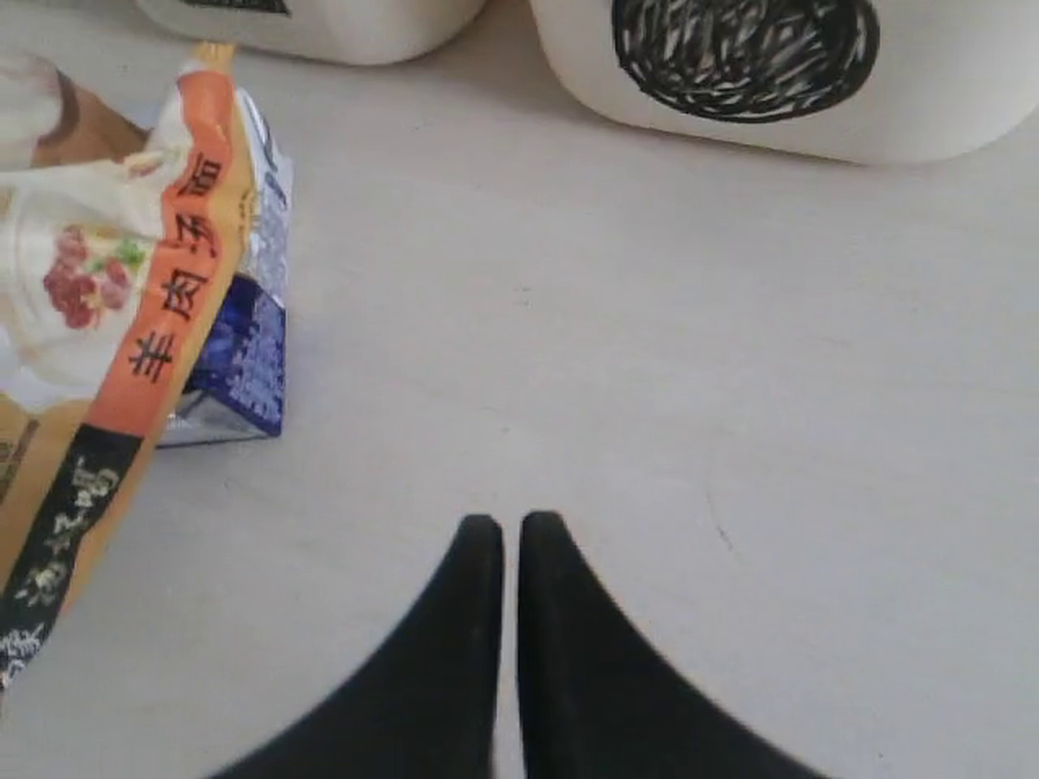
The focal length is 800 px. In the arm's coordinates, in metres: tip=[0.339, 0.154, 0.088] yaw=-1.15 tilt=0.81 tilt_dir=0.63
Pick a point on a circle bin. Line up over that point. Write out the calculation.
Circle bin: pixel (846, 80)
Going straight down, the gripper lands at: (585, 635)
Gap right in the picture ~ 0.076 m
Gap up in the picture ~ 0.134 m
Picture right, in the arm's axes = (cos(yaw), sin(yaw)) = (cos(-1.15), sin(-1.15)) = (0.408, -0.913)
Picture up, in the arm's axes = (-sin(yaw), cos(yaw)) = (0.913, 0.408)
Move = gap right * picture right + gap up * picture up = 0.076 * (0.408, -0.913) + 0.134 * (0.913, 0.408) = (0.153, -0.015) m
Target = tip + move = (0.339, 0.154) + (0.153, -0.015) = (0.492, 0.139) m
Length of the move = sqrt(0.153**2 + (-0.015)**2) = 0.154 m
Already lined up (within 0.02 m)? 0.154 >= 0.02, so no
